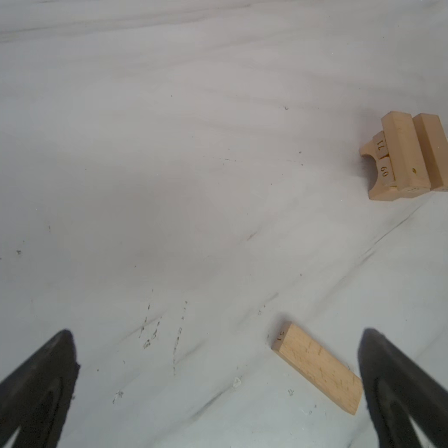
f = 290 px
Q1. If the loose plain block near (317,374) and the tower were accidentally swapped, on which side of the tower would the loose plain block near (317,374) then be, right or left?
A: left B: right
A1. B

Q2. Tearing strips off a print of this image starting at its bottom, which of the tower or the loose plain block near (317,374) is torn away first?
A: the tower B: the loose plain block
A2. B

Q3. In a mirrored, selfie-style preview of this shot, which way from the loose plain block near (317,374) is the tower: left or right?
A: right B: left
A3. B

